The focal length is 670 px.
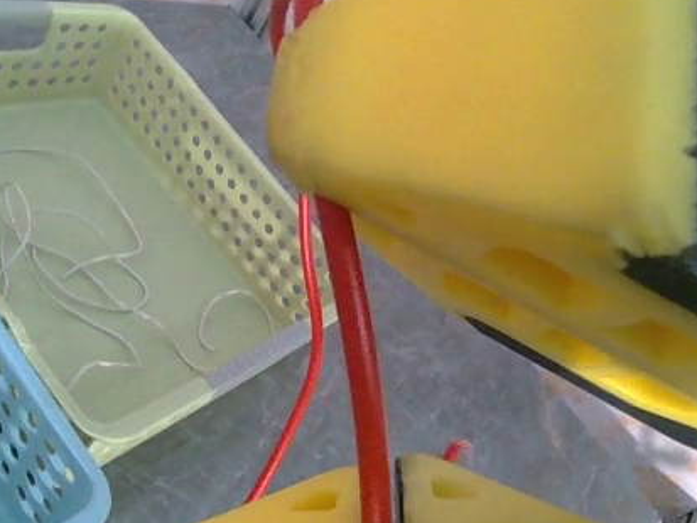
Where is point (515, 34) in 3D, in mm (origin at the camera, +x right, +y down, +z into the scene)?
(13, -17, 50)

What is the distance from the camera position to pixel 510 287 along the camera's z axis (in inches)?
2.34

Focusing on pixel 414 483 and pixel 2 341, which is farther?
pixel 2 341

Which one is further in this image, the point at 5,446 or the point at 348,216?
the point at 5,446

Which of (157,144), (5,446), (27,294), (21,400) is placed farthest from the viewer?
(157,144)

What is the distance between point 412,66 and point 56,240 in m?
0.43

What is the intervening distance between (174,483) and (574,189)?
0.38 meters

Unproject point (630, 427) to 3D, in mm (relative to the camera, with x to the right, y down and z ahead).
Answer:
(280, 165, 647)

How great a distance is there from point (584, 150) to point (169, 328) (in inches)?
16.70

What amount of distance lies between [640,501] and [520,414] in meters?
0.14

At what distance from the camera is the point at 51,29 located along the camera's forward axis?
467mm

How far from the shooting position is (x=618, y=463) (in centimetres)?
61.4

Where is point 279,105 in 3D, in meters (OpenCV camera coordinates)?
(-0.007, -0.016, 0.066)

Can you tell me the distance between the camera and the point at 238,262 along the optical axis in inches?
19.82

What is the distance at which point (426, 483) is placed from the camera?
0.267 feet

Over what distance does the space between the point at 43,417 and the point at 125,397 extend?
0.11 metres

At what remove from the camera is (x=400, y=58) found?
5.6cm

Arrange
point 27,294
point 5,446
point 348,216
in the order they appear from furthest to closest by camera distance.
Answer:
point 27,294
point 5,446
point 348,216

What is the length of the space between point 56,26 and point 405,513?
48.5cm

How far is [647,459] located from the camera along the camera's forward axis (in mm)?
639

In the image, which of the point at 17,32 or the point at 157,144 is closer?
the point at 17,32

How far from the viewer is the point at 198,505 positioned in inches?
15.13

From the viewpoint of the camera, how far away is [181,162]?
1.677 feet
